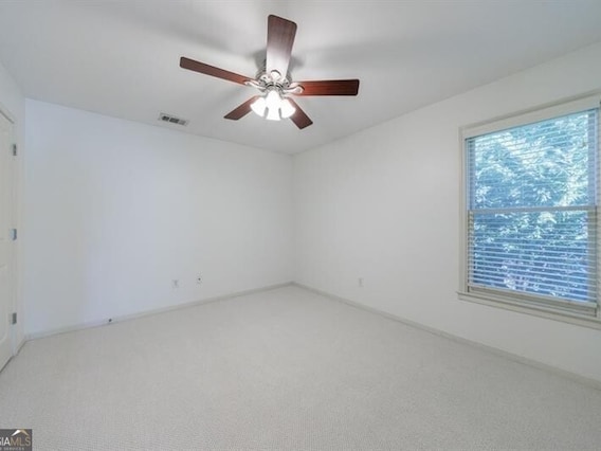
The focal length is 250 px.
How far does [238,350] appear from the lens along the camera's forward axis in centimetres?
243

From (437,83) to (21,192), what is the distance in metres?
4.27

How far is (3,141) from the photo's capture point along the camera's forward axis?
7.21 feet

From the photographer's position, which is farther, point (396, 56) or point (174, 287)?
point (174, 287)

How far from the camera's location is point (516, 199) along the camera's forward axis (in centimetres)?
224

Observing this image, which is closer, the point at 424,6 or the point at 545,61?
the point at 424,6

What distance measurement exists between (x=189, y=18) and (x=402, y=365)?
3087 mm

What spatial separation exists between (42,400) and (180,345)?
974 millimetres

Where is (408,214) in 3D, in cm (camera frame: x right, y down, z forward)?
(132, -14, 302)

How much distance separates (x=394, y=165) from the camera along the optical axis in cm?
319

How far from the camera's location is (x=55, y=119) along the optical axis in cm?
283

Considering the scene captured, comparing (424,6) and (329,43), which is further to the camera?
(329,43)

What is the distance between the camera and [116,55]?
6.62 ft

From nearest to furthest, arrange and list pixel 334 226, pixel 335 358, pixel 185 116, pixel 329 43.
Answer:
pixel 329 43
pixel 335 358
pixel 185 116
pixel 334 226

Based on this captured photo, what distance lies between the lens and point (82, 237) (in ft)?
9.81

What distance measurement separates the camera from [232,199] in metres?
4.18

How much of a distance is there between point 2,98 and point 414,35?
3332 mm

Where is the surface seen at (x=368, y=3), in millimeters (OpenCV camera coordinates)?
(416, -1349, 1515)

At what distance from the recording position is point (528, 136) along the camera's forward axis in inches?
85.6

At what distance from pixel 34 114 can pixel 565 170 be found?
5.10 metres

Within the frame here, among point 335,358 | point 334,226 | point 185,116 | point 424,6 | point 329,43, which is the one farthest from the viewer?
point 334,226

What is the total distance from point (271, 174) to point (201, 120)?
64.5 inches

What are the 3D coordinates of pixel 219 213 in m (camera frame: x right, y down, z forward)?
(-1.30, -0.20, 4.04)
